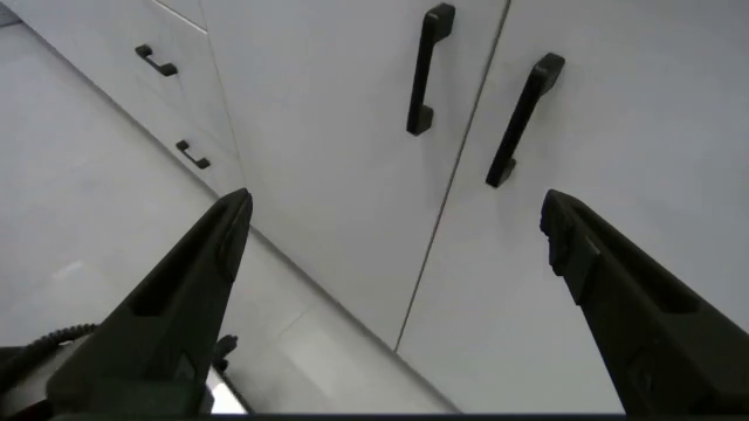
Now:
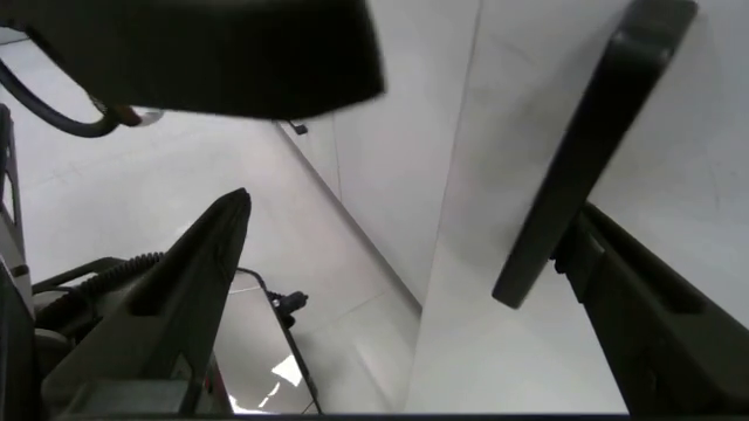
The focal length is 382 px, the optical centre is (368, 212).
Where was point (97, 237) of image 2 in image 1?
out of view
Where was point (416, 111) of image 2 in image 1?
[327, 158]
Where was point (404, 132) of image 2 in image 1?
[317, 173]
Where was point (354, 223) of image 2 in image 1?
[272, 245]
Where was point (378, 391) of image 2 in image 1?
[323, 398]
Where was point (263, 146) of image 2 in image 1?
[160, 179]
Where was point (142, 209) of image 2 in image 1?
[24, 269]
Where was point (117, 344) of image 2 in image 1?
on the gripper
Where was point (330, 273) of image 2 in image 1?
[257, 298]
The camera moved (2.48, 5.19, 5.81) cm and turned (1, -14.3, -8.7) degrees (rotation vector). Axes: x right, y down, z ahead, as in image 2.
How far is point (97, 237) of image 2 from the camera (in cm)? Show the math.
Match in image 1: out of view, so can't triangulate
Depth by eye ≈ 95.8 cm
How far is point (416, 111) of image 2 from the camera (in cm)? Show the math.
Match in image 1: (327, 158)
Lens distortion: small
Without the rotation = (327, 158) rotated by (-1, 14.3, 8.7) degrees = (431, 166)
Parallax in y = 166 - 111 = 55 px
Pixels from centre = 166 - 212 = -46 px
Depth = (focal length × move down - pixels from centre × move ahead) / parallax = (382 × 5.19 - (-46) × 5.81) / 55 = (1982.58 - (-267.26)) / 55 = 2249.84 / 55 = 40.9 cm
